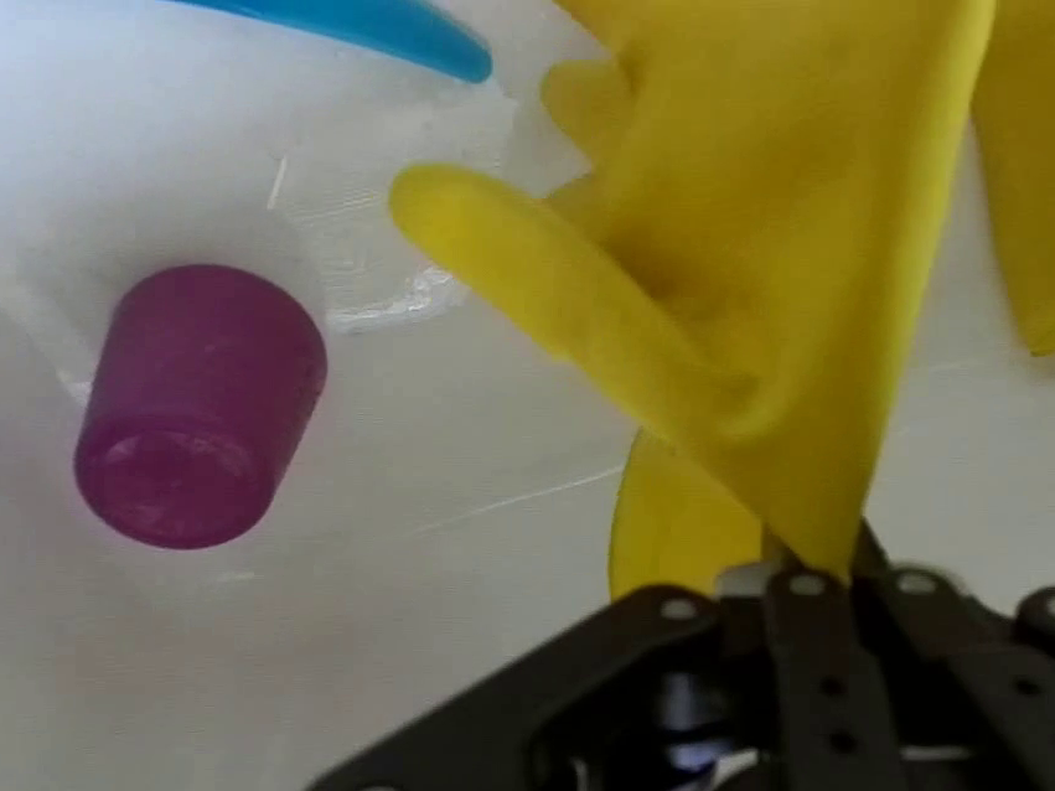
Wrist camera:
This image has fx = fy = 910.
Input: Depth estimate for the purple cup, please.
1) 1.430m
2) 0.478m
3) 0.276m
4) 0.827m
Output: 3
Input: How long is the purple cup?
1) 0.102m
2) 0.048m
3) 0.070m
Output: 1
